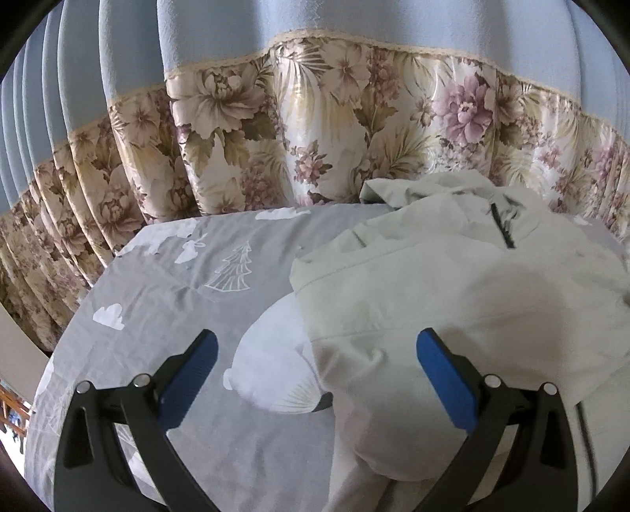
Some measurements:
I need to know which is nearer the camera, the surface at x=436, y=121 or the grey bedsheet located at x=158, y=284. grey bedsheet located at x=158, y=284
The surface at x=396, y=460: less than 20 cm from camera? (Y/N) Y
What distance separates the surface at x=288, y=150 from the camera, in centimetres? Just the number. 31.8
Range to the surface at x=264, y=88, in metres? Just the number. 0.322
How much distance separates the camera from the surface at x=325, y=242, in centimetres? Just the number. 26.8
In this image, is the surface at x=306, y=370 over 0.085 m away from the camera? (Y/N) Y
